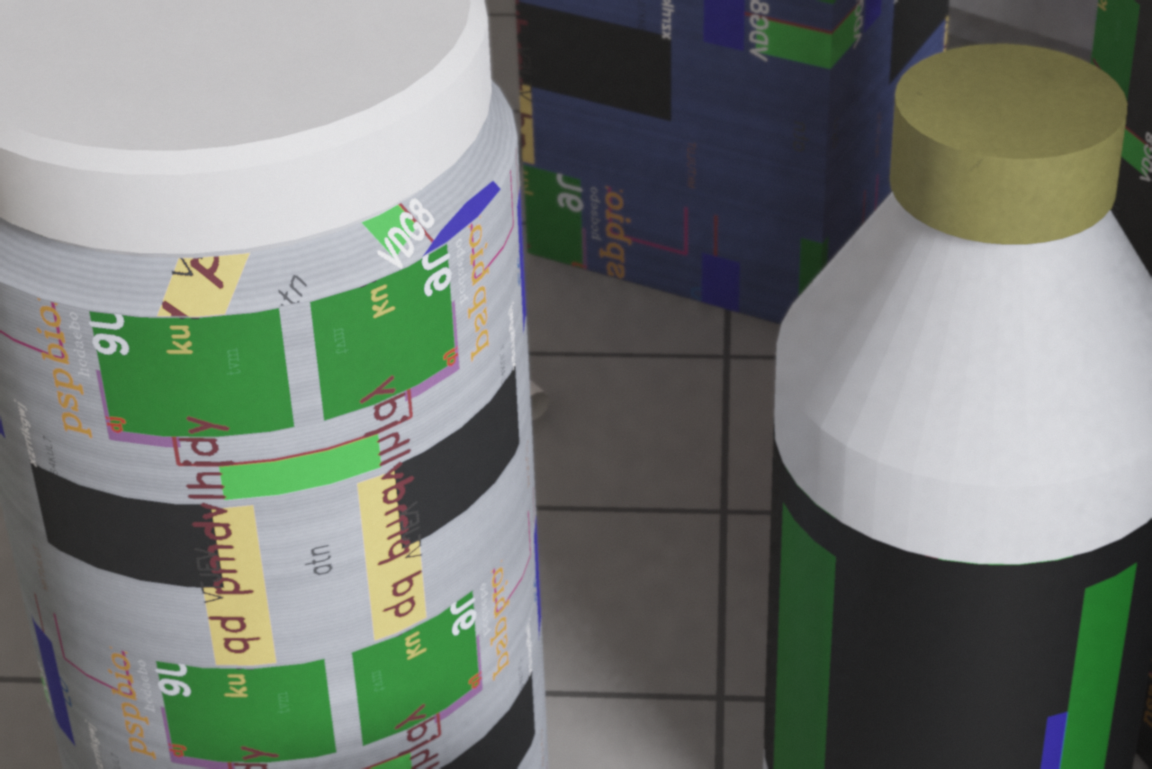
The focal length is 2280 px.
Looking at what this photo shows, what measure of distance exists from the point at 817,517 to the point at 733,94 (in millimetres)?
163

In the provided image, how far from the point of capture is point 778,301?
48.8 cm

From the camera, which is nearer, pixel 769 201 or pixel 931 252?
pixel 931 252

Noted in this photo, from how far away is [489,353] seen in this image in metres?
0.303

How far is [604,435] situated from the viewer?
46.4 centimetres

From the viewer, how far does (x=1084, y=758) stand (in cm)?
33.7

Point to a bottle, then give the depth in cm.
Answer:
(969, 444), 30.0 cm

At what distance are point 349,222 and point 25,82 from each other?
44 millimetres

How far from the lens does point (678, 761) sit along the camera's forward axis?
0.391 meters

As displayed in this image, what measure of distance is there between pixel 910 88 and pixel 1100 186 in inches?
1.10

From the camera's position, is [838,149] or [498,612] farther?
[838,149]

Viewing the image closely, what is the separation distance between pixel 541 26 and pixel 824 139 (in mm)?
66

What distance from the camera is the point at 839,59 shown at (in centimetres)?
45.3

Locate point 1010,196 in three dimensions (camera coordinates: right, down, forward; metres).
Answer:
(0.055, -0.024, 0.290)

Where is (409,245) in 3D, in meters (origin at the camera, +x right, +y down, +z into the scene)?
(-0.021, -0.017, 0.282)

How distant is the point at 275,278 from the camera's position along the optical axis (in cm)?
27.5

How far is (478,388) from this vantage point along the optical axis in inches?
11.92
